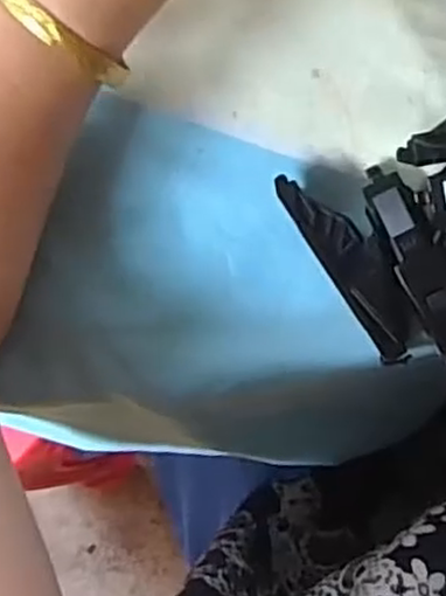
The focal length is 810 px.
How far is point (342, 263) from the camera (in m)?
0.291
